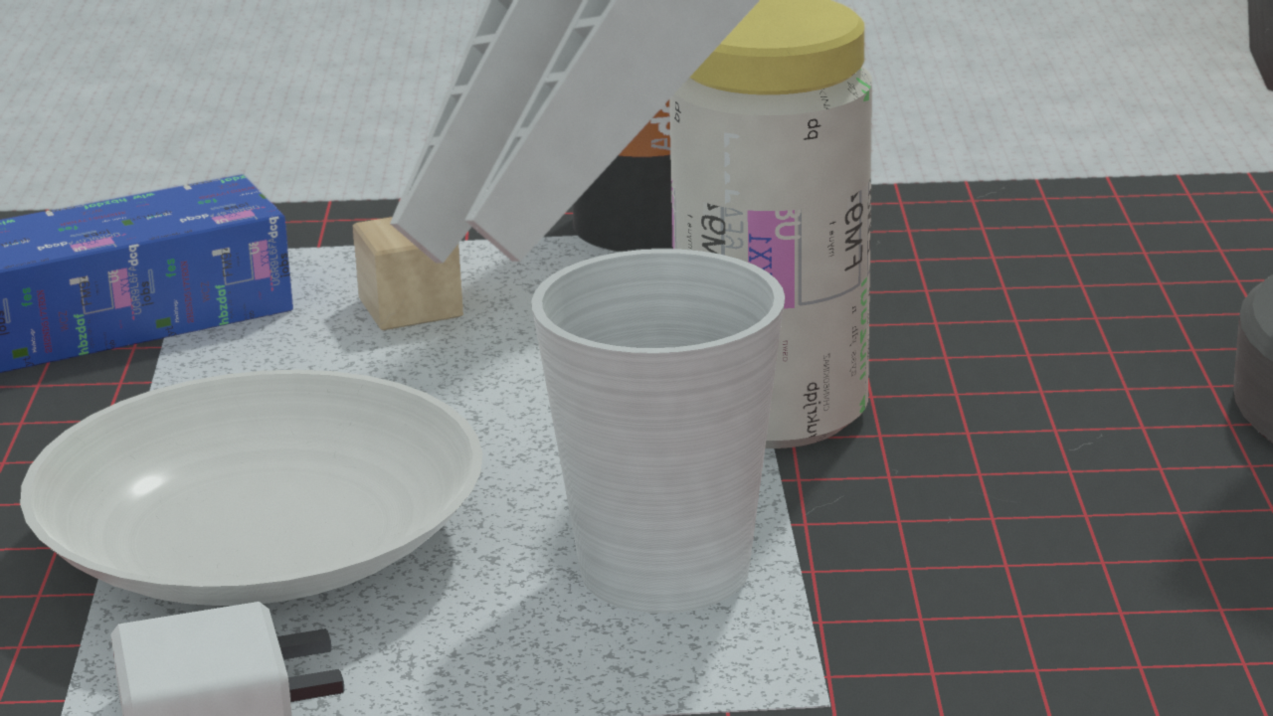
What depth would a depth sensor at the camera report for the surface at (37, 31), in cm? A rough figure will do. The surface at (37, 31) appears at a camera distance of 415 cm.
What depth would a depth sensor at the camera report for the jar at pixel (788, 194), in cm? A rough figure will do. The jar at pixel (788, 194) appears at a camera distance of 79 cm.
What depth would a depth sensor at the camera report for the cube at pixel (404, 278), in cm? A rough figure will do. The cube at pixel (404, 278) appears at a camera distance of 92 cm.
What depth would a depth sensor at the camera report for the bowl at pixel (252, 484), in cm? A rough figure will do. The bowl at pixel (252, 484) appears at a camera distance of 81 cm.
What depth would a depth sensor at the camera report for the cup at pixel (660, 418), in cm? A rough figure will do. The cup at pixel (660, 418) appears at a camera distance of 70 cm.
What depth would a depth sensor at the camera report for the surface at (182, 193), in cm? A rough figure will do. The surface at (182, 193) appears at a camera distance of 95 cm.
